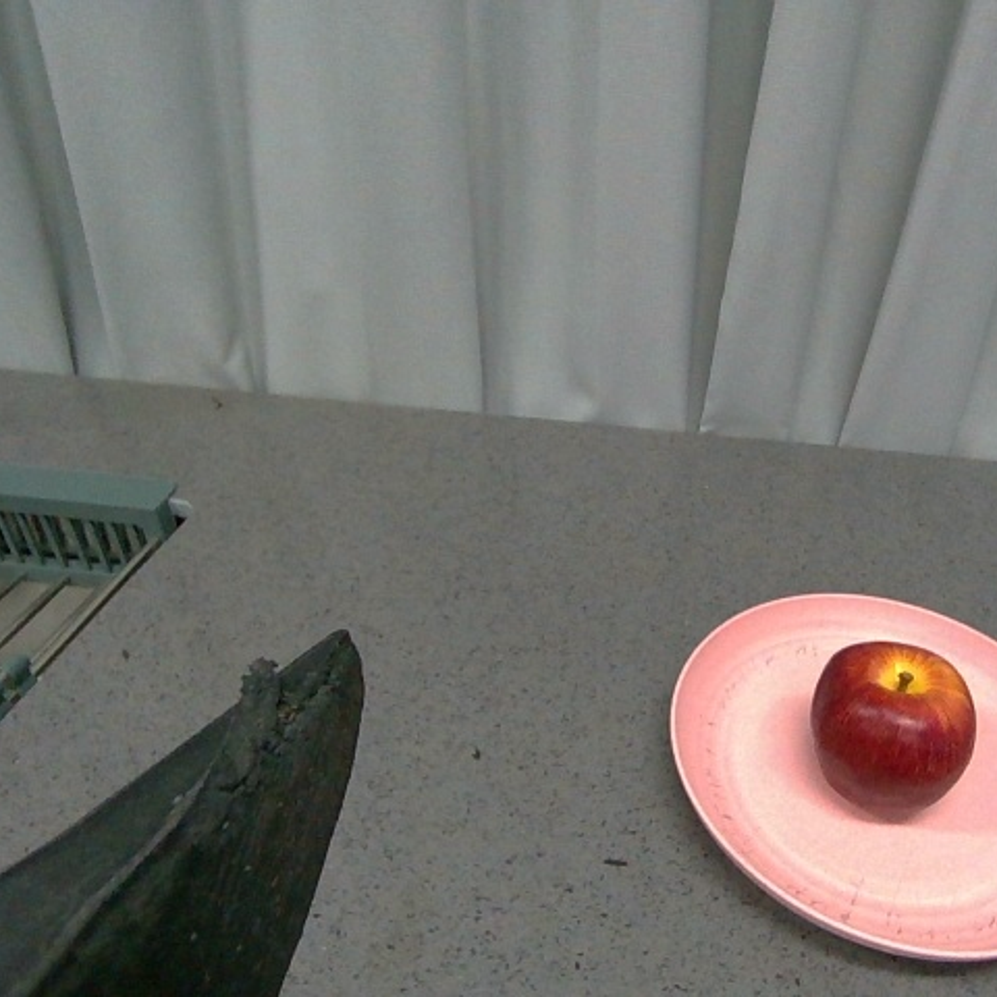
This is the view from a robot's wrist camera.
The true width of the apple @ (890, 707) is 7.5 centimetres.
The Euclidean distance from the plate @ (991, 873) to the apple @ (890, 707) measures 9.8 centimetres.
